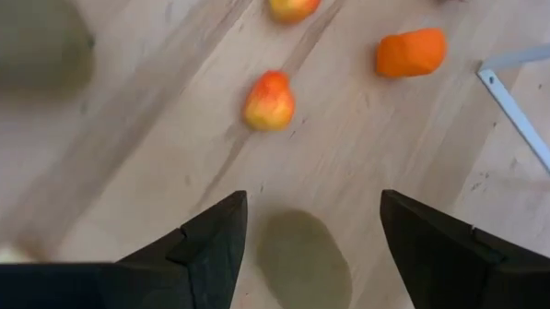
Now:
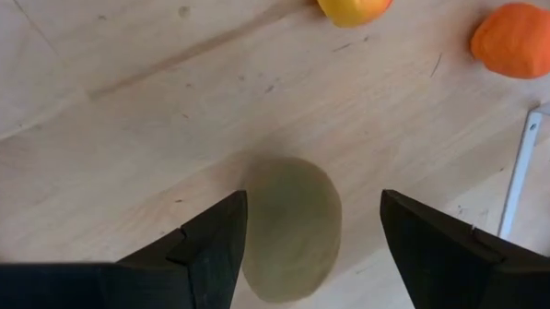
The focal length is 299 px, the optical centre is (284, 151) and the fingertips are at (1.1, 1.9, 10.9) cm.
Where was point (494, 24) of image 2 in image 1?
[382, 55]
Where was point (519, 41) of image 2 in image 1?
[403, 58]
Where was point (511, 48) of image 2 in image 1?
[402, 63]
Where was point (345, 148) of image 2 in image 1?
[342, 191]
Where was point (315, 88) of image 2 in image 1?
[292, 169]
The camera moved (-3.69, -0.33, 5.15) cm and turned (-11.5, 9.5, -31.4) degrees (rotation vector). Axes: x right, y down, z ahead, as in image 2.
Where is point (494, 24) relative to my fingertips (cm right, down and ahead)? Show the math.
In image 1: (382, 55)
Lens distortion: small
With the camera's turn undone = (382, 55) rotated by (11.5, -9.5, 31.4) degrees = (388, 49)
Shift in x = 388 - 494 = -106 px
Pixels from centre = 388 - 284 = 104 px
Depth = (focal length · move right - pixels from centre · move ahead) / shift = (299 · (-3.69) - 104 · 5.15) / (-106) = (-1103.31 - 535.6) / (-106) = -1638.91 / (-106) = 15.5 cm
Right of the camera ≈ 11.1 cm
Down from the camera ≈ -6.7 cm
Offset = (right, down, depth) - fingertips = (11.1, -6.7, 15.5) - (1.1, 1.9, 10.9) = (10.0, -8.6, 4.6) cm
Would closing now pinch that exact spot? no
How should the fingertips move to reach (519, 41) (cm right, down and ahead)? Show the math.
In image 1: (403, 58)
Lens distortion: small
With the camera's turn undone = (403, 58) rotated by (11.5, -9.5, 31.4) degrees = (402, 64)
Shift in x = 402 - 519 = -117 px
Pixels from centre = 402 - 284 = 118 px
Depth = (focal length · move right - pixels from centre · move ahead) / shift = (299 · (-3.69) - 118 · 5.15) / (-117) = (-1103.31 - 607.7) / (-117) = -1711.01 / (-117) = 14.6 cm
Right of the camera ≈ 11.6 cm
Down from the camera ≈ -5.5 cm
Offset = (right, down, depth) - fingertips = (11.6, -5.5, 14.6) - (1.1, 1.9, 10.9) = (10.5, -7.4, 3.7) cm
Would closing now pinch that exact spot? no
